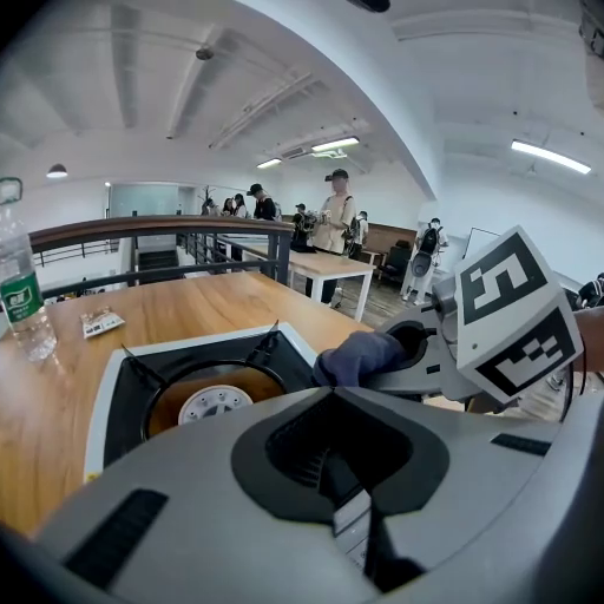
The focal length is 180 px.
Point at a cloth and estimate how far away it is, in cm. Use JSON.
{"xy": [356, 354], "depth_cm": 14.7}
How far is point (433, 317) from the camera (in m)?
0.15
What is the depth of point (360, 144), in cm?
310.3
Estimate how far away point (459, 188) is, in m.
2.69
